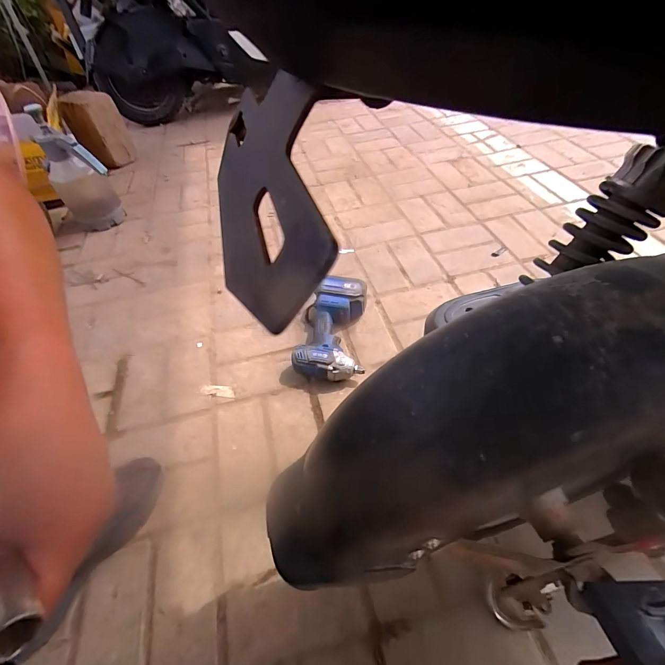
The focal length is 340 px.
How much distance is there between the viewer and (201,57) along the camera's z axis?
1.58 m

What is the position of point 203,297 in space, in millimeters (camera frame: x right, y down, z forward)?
(-330, -91, 862)

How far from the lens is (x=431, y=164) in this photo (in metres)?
1.26

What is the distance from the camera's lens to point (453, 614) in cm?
44.4

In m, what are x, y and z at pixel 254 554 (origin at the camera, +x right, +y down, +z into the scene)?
(-0.119, 0.340, 0.512)

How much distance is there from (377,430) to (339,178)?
117.6cm

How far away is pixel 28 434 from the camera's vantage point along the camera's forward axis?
0.17m

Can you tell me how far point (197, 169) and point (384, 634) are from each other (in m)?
1.45

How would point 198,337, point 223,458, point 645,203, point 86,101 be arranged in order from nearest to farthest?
1. point 645,203
2. point 223,458
3. point 198,337
4. point 86,101

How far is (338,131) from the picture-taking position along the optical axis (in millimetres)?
1552

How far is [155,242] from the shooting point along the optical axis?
1.04 m

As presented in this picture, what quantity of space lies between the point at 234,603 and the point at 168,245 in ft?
3.06

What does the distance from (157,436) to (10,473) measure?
0.54 m

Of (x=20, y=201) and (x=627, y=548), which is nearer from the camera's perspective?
(x=627, y=548)

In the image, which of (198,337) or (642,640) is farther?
(198,337)

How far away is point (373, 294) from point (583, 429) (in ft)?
2.22

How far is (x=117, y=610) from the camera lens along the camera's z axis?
47.3cm

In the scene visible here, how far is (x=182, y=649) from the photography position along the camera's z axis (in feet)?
1.45

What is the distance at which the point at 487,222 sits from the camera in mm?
978

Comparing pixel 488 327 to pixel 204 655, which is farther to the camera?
pixel 204 655

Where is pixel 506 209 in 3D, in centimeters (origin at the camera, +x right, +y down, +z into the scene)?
(53.2, -37.7, 102.5)

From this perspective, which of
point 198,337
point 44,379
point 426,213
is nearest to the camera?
point 44,379

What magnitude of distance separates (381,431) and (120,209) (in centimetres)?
121.5
